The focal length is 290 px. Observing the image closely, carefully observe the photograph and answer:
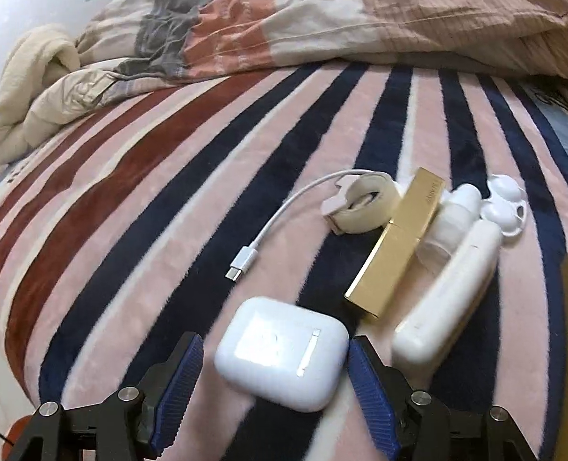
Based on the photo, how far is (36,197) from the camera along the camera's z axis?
0.278 metres

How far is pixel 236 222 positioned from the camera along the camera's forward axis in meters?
0.178

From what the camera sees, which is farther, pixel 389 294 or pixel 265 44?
pixel 265 44

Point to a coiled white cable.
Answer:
(246,258)

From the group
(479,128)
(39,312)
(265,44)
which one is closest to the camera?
(39,312)

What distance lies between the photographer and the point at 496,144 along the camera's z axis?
0.203 meters

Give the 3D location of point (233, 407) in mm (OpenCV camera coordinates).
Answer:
(-21, 74, 103)

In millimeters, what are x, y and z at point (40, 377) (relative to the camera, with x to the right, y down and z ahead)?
(-158, 89, 118)

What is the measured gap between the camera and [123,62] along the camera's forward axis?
462mm

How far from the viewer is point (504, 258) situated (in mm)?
129

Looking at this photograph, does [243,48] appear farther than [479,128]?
Yes

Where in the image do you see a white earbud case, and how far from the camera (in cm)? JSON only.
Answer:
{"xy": [282, 351], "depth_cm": 10.2}

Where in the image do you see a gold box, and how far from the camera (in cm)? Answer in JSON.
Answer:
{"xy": [398, 258], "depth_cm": 12.2}

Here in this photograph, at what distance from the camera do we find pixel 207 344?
12.5 cm

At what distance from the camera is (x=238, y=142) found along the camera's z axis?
0.807ft

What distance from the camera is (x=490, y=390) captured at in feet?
0.283

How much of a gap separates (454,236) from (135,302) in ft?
0.577

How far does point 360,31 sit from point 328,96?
0.500 feet

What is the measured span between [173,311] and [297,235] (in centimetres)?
8.0

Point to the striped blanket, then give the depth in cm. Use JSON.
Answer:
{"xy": [159, 209], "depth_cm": 19.8}

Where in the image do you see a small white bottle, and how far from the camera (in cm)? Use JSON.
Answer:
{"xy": [456, 216], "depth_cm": 13.1}

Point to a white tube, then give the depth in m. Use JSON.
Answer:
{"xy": [450, 295], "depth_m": 0.094}

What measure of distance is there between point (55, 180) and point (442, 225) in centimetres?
41.6
